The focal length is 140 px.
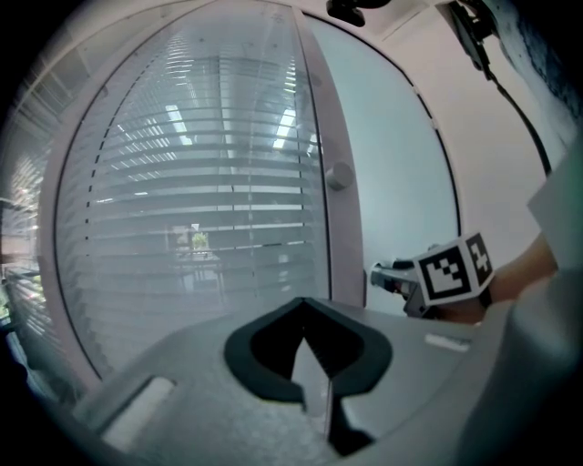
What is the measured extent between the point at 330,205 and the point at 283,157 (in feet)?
0.258

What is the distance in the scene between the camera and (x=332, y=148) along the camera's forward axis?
164mm

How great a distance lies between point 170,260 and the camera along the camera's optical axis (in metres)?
0.104

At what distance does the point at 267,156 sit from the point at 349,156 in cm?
11.3

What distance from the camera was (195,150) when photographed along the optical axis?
113mm

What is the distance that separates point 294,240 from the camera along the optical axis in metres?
0.149

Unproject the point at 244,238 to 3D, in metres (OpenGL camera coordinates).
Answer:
(-0.050, -0.008, -0.131)

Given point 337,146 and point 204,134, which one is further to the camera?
point 337,146

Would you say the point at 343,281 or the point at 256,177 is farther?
the point at 343,281

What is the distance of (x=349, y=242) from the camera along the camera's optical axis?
16.5cm

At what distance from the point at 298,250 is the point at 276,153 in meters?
0.114

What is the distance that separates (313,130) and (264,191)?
0.371 feet

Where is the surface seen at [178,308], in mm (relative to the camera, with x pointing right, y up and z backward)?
(-119, -81, -104)

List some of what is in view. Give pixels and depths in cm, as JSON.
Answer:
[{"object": "round knob", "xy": [339, 175], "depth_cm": 15.5}, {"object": "door", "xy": [393, 182], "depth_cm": 28.8}]

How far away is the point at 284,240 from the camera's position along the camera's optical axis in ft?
0.475

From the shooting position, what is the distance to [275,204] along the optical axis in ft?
0.467

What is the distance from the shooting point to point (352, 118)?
252 mm

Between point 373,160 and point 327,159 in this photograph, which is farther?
point 373,160
